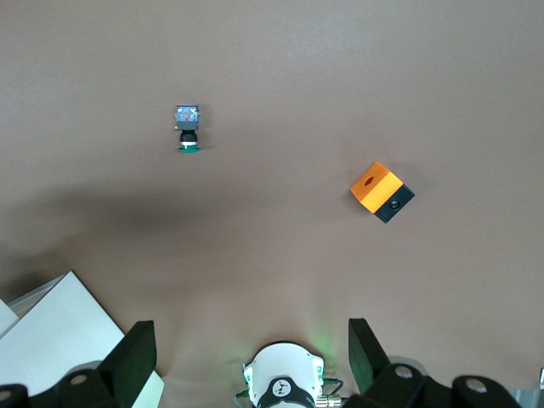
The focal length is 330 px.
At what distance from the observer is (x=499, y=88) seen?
1.867 ft

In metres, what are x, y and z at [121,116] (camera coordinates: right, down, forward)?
(-0.265, -0.156, 0.571)

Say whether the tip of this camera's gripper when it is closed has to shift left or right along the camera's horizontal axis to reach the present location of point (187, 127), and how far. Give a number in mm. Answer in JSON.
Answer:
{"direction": "left", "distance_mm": 135}

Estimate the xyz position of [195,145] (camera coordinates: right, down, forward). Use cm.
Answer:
(-13.6, -10.4, 57.4)

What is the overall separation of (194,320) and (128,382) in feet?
2.13

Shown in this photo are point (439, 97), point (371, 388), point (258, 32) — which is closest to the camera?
point (371, 388)

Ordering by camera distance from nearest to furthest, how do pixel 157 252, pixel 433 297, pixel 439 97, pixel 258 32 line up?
pixel 258 32, pixel 439 97, pixel 157 252, pixel 433 297

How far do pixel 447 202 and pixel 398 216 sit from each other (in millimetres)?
99

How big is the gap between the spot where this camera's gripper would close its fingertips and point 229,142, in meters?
0.47

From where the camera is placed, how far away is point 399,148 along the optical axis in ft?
1.98

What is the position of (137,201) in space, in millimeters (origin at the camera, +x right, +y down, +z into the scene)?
(-262, -7, 628)

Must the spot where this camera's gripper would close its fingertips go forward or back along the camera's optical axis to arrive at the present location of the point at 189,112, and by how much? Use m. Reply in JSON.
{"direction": "forward", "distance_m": 0.384}

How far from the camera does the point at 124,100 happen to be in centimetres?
56.3

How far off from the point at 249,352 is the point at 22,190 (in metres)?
0.58

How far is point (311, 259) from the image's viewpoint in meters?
0.68

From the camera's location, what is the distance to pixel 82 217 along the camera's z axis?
637 mm

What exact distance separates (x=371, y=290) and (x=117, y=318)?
563 mm

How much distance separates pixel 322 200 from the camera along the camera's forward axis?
0.64 meters

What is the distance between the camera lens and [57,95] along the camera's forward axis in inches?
21.92

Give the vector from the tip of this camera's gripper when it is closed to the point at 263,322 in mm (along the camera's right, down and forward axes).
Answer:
(-13, 204, 574)

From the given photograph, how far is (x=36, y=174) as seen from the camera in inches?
23.79

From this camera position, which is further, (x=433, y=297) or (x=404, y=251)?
(x=433, y=297)

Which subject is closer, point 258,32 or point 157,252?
point 258,32

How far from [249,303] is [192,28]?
0.54 metres

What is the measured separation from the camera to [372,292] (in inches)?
28.21

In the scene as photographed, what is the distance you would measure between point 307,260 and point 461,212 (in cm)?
32.4
